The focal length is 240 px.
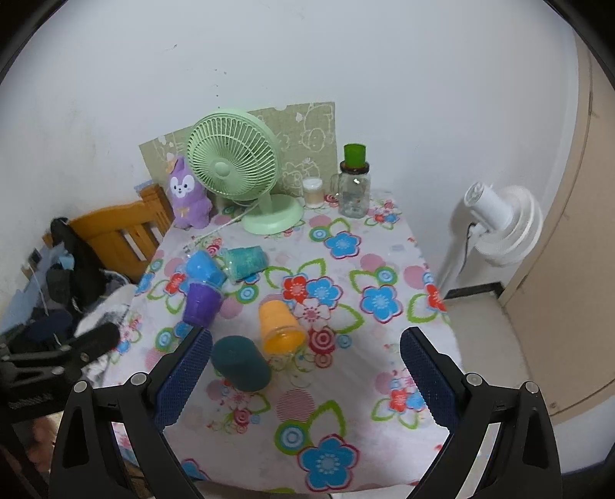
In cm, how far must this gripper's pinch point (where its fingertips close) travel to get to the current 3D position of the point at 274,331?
21.5

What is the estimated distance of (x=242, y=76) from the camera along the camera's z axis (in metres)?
0.446

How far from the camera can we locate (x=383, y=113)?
0.525 meters

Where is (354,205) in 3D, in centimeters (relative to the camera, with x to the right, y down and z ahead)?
(12.3, -14.3, 57.4)

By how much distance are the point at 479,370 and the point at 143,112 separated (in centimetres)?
176.2

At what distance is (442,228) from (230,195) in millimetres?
773

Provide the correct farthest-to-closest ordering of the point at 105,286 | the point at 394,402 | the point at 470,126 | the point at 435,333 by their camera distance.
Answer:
1. the point at 105,286
2. the point at 470,126
3. the point at 435,333
4. the point at 394,402

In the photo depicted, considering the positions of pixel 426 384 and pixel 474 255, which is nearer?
pixel 426 384

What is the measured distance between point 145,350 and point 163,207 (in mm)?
481

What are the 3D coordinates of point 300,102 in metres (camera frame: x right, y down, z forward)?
(-0.015, -0.415, 0.510)

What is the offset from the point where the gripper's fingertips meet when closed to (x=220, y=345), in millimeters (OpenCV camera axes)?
(-111, 71, 151)

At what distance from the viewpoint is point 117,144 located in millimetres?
515

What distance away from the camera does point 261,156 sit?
40.8 cm

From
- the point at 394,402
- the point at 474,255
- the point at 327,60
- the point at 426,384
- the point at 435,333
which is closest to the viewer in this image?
the point at 426,384

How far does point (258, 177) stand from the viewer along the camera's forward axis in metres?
0.445

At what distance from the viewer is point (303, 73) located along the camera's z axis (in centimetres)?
44.9

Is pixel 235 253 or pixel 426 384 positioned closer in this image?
pixel 426 384

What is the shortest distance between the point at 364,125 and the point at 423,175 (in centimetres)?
26.0

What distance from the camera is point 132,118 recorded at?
46.7cm

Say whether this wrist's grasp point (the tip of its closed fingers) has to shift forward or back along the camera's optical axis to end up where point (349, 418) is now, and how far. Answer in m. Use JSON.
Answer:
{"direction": "forward", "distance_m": 0.160}

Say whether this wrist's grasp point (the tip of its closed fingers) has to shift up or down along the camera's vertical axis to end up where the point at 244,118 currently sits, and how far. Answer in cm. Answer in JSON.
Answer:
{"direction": "up", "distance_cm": 29.5}

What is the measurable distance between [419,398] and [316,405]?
0.162m

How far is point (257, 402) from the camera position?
320 millimetres

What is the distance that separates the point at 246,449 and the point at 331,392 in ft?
0.528

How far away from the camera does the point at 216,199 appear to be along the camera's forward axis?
2.328ft

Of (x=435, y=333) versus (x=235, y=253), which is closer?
(x=435, y=333)

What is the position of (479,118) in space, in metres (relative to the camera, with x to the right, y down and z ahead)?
(0.546, -0.454, 0.488)
